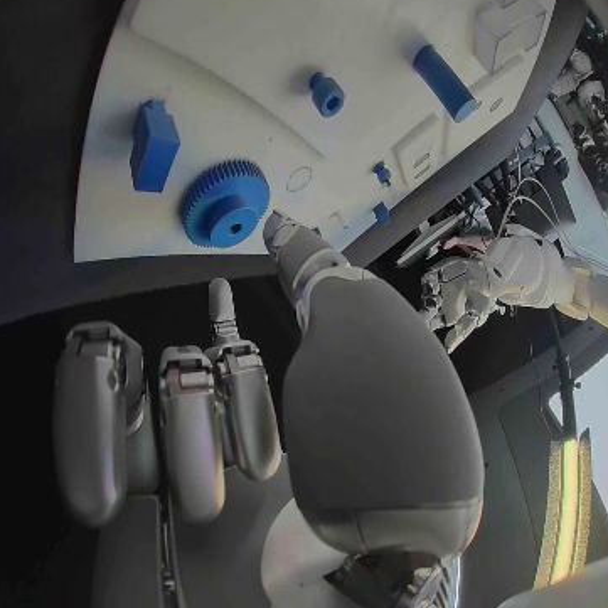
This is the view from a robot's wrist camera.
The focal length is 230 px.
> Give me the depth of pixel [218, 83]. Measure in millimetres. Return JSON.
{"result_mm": 77}
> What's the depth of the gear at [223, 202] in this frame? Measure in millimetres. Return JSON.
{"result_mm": 124}
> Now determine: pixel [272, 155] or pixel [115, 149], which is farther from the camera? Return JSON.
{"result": "pixel [272, 155]"}
